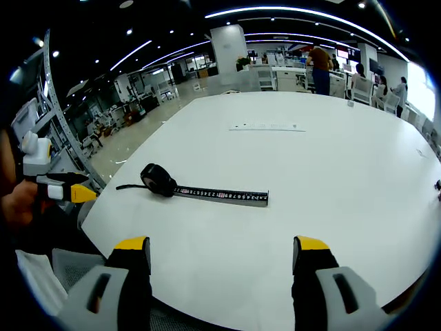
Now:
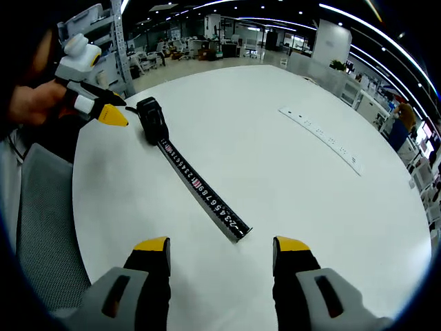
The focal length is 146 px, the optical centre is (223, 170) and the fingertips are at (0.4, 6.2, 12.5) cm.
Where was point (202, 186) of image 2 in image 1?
[226, 194]
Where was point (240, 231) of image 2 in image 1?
[263, 197]
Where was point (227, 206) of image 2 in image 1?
[247, 192]
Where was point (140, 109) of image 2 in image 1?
[148, 175]
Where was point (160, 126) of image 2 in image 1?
[169, 182]
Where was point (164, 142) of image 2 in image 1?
[177, 189]
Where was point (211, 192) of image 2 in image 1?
[234, 192]
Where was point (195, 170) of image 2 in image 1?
[214, 189]
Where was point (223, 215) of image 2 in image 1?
[249, 197]
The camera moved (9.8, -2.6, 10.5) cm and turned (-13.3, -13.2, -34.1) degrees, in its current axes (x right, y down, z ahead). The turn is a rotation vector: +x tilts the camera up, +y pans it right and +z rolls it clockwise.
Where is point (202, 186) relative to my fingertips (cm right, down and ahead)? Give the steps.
Same point in image 1: (226, 194)
Lens distortion: small
With the camera's turn undone = (226, 194) rotated by (13.3, 13.2, 34.1) degrees = (254, 169)
Parallax in x = 254 − 202 = 52 px
Pixels from centre = 254 − 223 = 31 px
Depth = (focal length × move right − pixels from centre × move ahead) / parallax = (146 × 9.8 − 31 × 10.5) / 52 = (1430.8 − 325.5) / 52 = 1105.3 / 52 = 21.3 cm
Right of the camera = (x − centre x) × depth / focal length = (202 − 223) × 21.3 / 146 = -3.1 cm
Down from the camera = (y − centre y) × depth / focal length = (186 − 170) × 21.3 / 146 = 2.3 cm
Offset = (right, down, depth) − fingertips = (-3.1, 2.3, 21.3) − (0.4, 6.2, 12.5) = (-3.5, -3.9, 8.8) cm
Is that point where the fingertips would close? no
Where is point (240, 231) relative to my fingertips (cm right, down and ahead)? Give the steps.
Same point in image 1: (263, 197)
Lens distortion: small
With the camera's turn undone = (263, 197) rotated by (13.3, 13.2, 34.1) degrees = (284, 194)
Parallax in x = 284 − 240 = 44 px
Pixels from centre = 284 − 223 = 61 px
Depth = (focal length × move right − pixels from centre × move ahead) / parallax = (146 × 9.8 − 61 × 10.5) / 44 = (1430.8 − 640.5) / 44 = 790.3 / 44 = 18.0 cm
Right of the camera ≈ 2.2 cm
Down from the camera ≈ 8.0 cm
Offset = (right, down, depth) − fingertips = (2.2, 8.0, 18.0) − (0.4, 6.2, 12.5) = (1.8, 1.8, 5.5) cm
Is that point where the fingertips would close? no
